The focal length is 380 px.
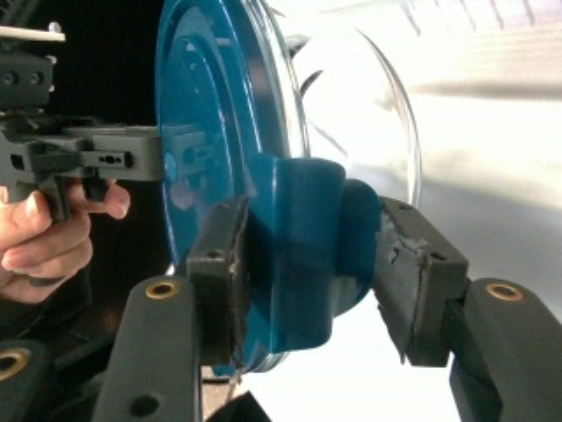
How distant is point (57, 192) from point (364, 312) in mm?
246

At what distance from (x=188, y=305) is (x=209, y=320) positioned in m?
0.01

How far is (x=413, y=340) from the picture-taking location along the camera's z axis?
0.255 feet

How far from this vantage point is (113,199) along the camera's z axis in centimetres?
24.7

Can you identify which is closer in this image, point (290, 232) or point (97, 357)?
point (97, 357)

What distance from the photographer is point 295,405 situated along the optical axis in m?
0.33

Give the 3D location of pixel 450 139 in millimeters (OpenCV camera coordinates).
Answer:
(143, -60, 326)

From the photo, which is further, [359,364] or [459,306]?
[359,364]

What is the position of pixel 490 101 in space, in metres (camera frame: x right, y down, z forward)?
(0.171, -0.090, 0.315)

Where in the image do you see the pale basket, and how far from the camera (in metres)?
(533, 80), 0.297 metres

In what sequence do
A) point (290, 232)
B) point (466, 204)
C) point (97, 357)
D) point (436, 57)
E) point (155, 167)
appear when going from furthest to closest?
1. point (436, 57)
2. point (466, 204)
3. point (155, 167)
4. point (290, 232)
5. point (97, 357)

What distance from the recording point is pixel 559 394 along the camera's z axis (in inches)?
1.89

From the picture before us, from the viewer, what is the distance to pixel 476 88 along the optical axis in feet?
1.08

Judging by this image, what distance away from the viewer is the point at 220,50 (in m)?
0.13

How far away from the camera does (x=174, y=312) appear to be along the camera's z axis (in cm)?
6.2

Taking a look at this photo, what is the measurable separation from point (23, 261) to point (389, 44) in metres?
0.42

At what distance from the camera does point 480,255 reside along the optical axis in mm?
280
